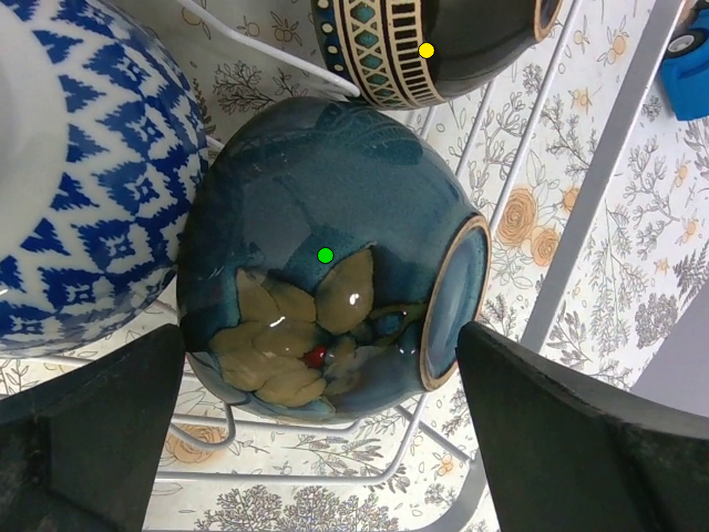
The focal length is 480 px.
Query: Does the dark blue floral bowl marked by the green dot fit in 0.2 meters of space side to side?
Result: Yes.
